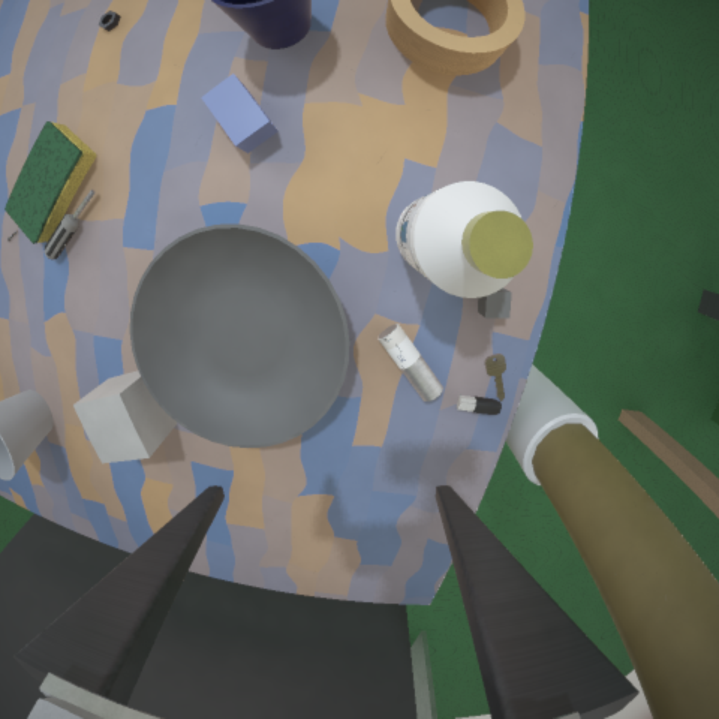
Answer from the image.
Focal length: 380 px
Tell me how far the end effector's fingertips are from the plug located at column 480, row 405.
Around 22.5 cm.
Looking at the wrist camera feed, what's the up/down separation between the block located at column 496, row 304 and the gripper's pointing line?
5.3 cm up.
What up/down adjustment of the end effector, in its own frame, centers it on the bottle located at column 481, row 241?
9.5 cm up.
